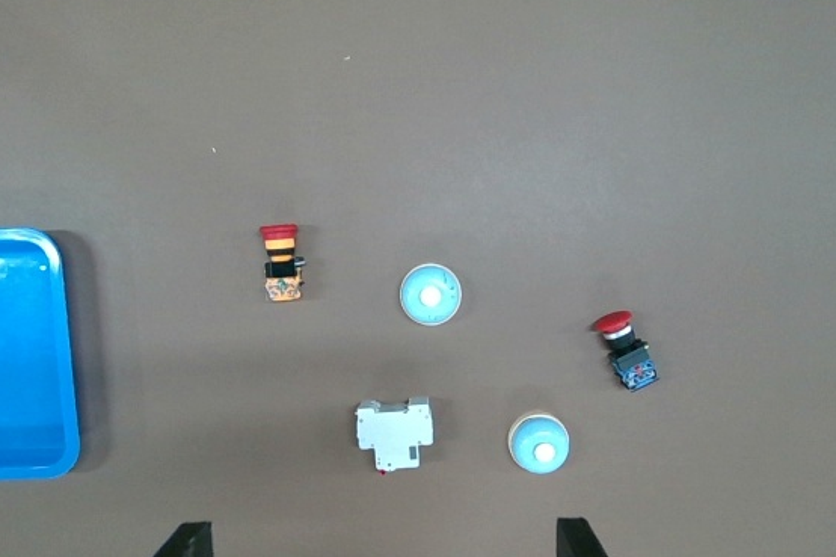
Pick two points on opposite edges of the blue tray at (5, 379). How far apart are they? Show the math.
Actual span ≈ 26.4 cm
Edge pixels: (8, 230), (8, 477)
Span in the image = 477 − 230 = 247 px
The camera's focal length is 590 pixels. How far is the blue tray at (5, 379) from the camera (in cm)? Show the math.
Distance from the camera = focal length × actual span / span in the image = 590 × 26.4 / 247 = 63.1 cm
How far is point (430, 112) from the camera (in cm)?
59.4
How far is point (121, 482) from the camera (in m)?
0.645
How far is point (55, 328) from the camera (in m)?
0.594
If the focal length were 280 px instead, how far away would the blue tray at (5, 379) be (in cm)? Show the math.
Distance from the camera = focal length × actual span / span in the image = 280 × 26.4 / 247 = 29.9 cm
